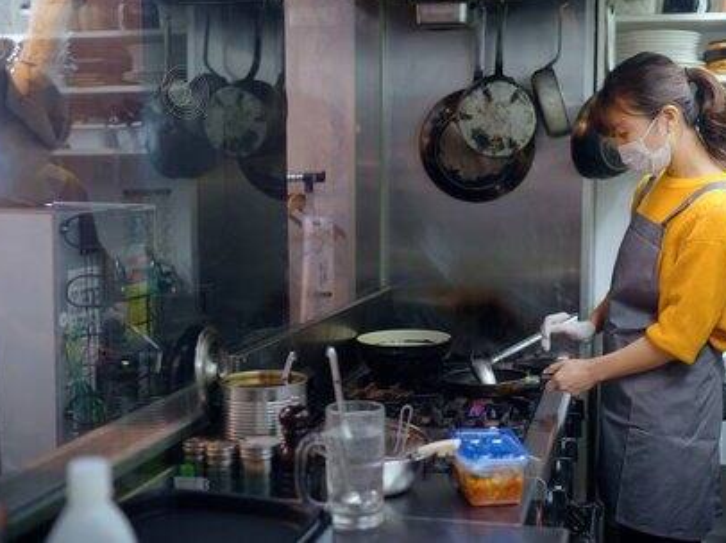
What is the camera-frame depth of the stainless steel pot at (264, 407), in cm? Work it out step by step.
Opposite edges: (223, 402), (306, 402)
True size across the line of sight ≈ 14.4 cm
Size in the image = 306 - 223 = 83 px
Focal length ≈ 890 px
Distance = focal length × true size / size in the image = 890 × 14.4 / 83 = 154.4 cm
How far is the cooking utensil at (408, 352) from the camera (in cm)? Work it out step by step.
Opposite edges: (357, 346), (451, 337)
True size across the line of sight ≈ 22.1 cm
Size in the image = √((451 - 357)² + (346 - 337)²) = 94 px
Distance = focal length × true size / size in the image = 890 × 22.1 / 94 = 209.2 cm
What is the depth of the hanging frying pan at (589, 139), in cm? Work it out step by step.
Opposite edges: (585, 101), (619, 175)
True size across the line of sight ≈ 24.2 cm
Size in the image = √((619 - 585)² + (175 - 101)²) = 81 px
Distance = focal length × true size / size in the image = 890 × 24.2 / 81 = 265.9 cm
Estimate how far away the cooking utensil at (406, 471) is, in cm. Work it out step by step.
Opposite edges: (382, 474), (458, 445)
True size across the line of sight ≈ 13.0 cm
Size in the image = √((458 - 382)² + (474 - 445)²) = 81 px
Distance = focal length × true size / size in the image = 890 × 13.0 / 81 = 142.8 cm
